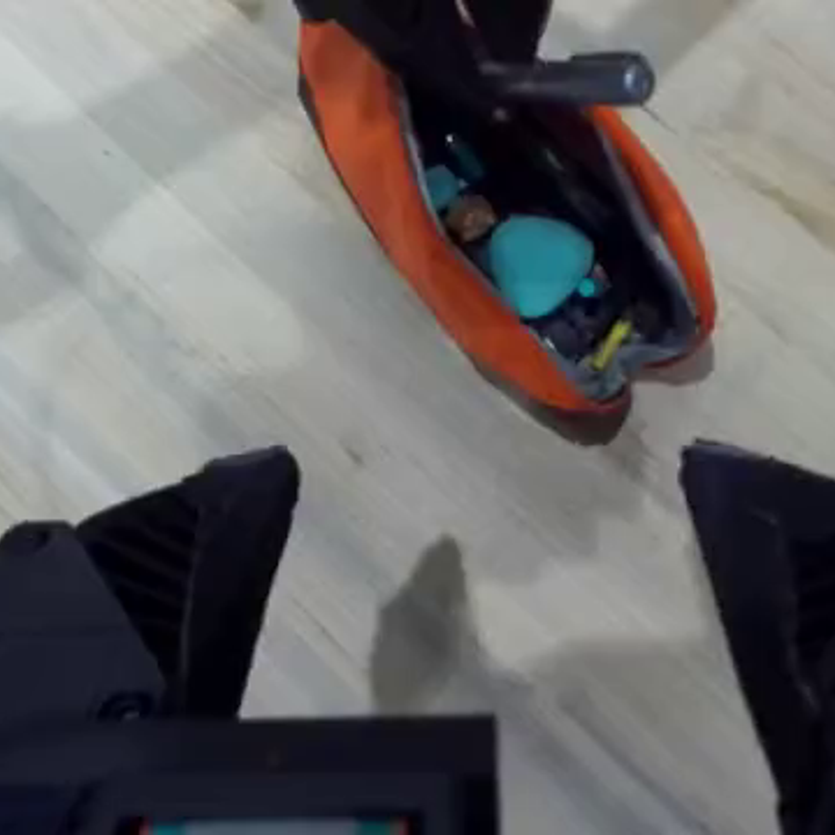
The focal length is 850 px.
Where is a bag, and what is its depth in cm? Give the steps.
Pixel: (511, 189)
Endpoints: (371, 230), (643, 150)
Size in pixels = √((643 - 371)² + (230 - 150)²) = 284 px
Actual size ≈ 10.9 cm
Depth = focal length × actual size / size in pixels = 850 × 10.9 / 284 = 32.6 cm
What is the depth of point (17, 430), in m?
0.394
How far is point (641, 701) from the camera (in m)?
0.345
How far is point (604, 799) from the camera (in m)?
0.339
